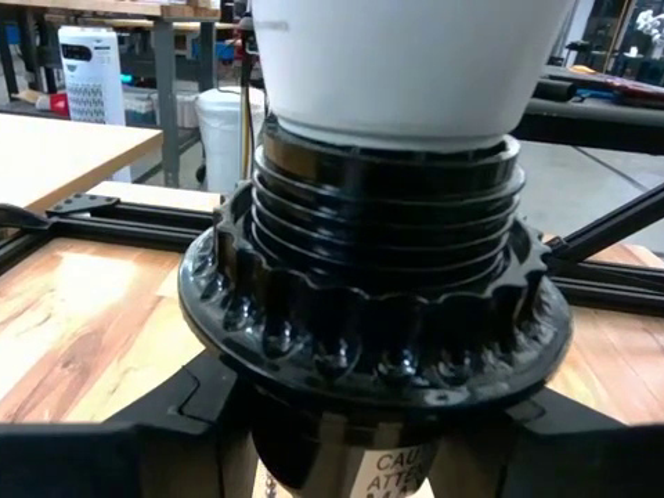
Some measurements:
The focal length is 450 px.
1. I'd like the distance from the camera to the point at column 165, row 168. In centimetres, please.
It's 230.9 cm away.
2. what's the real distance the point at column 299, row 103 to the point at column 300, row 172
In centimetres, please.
It's about 0.9 cm.
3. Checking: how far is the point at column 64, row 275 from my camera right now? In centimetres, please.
Approximately 41.1 cm.
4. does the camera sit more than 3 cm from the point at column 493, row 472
Yes
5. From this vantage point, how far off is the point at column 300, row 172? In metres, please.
The point at column 300, row 172 sits about 0.062 m away.
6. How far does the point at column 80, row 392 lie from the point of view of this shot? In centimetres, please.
About 29.0 cm from the camera.
